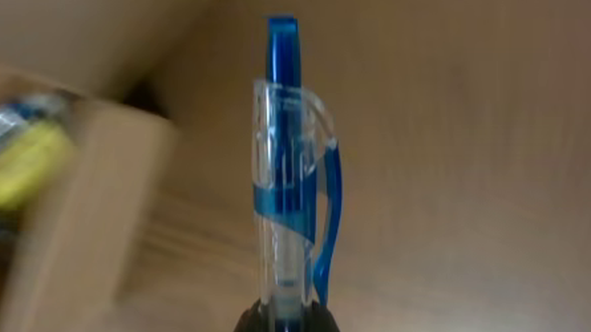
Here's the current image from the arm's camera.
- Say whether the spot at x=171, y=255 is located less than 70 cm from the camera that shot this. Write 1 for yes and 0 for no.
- 1
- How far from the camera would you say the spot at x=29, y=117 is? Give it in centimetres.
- It's about 28.9 cm away.
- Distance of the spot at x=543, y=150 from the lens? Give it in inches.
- 10.0 in from the camera.
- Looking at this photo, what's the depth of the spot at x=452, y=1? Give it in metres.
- Approximately 0.256 m.
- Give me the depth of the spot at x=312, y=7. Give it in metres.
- It's 0.265 m away.
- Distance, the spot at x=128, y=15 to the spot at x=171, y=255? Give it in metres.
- Just about 0.157 m.
